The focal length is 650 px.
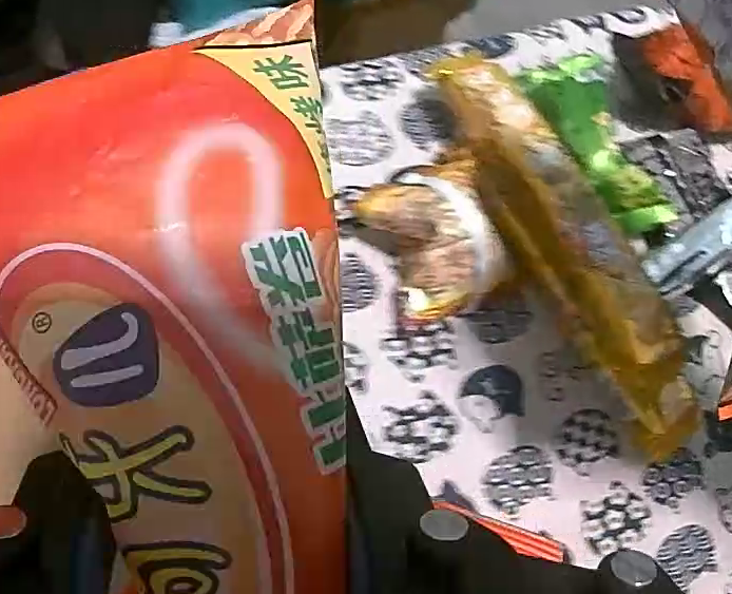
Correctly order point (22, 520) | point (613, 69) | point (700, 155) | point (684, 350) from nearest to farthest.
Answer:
point (22, 520) < point (684, 350) < point (700, 155) < point (613, 69)

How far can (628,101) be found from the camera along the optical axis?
45.5cm

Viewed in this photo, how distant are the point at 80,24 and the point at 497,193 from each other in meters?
0.33

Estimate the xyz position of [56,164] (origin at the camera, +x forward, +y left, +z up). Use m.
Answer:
(0.078, 0.041, 0.018)

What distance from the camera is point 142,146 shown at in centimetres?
8.5

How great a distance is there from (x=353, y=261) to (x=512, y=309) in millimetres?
96

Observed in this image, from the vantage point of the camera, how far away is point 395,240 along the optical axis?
0.37 metres

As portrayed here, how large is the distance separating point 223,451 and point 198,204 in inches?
1.31

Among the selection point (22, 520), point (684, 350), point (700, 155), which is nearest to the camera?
point (22, 520)

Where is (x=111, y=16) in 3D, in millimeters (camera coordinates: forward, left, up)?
(427, 186, 212)

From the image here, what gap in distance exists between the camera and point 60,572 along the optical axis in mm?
70

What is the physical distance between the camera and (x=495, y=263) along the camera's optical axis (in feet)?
1.08

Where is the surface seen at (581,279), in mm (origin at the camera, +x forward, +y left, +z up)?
(320, -112, 7)

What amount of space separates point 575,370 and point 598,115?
152 millimetres

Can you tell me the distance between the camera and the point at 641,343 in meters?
0.30

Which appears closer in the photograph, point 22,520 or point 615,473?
point 22,520

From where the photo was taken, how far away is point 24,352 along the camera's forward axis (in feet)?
0.25

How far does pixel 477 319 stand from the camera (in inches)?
14.08

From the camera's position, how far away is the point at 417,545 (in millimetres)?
82

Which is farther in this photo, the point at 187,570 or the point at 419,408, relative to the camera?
the point at 419,408

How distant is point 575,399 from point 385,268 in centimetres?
13.1

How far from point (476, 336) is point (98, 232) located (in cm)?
29.3

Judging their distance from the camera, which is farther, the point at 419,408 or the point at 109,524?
the point at 419,408
